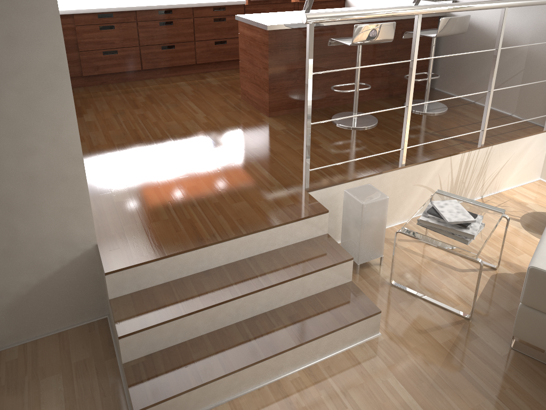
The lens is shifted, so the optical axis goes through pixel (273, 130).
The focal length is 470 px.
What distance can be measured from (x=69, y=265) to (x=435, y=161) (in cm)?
239

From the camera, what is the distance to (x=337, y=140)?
357cm

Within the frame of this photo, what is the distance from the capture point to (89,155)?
3.31 meters

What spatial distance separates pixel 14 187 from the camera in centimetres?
206

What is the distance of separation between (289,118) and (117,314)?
2.31 m

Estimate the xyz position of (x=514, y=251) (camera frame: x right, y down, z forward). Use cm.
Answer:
(155, 78, 301)

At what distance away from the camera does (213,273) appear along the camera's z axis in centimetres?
234

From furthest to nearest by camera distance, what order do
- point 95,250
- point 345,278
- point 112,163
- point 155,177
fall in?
point 112,163 → point 155,177 → point 345,278 → point 95,250

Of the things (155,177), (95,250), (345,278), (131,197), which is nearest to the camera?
(95,250)

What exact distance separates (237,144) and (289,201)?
3.02 ft

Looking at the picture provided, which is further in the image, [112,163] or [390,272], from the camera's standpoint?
[112,163]

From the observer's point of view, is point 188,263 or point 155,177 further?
point 155,177

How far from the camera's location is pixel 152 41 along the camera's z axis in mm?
5059

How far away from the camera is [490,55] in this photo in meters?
4.18

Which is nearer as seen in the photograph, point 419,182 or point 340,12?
point 340,12

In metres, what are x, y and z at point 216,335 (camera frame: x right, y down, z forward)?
(-0.26, 0.95, 2.16)

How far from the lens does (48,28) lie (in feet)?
6.28

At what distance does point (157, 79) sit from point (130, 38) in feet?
1.74

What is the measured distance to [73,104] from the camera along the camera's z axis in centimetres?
206

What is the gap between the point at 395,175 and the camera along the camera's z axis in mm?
3135

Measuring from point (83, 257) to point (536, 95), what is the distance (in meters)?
3.59

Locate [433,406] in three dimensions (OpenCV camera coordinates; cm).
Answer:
(69, 118, 199)

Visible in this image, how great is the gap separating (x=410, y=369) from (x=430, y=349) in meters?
0.17
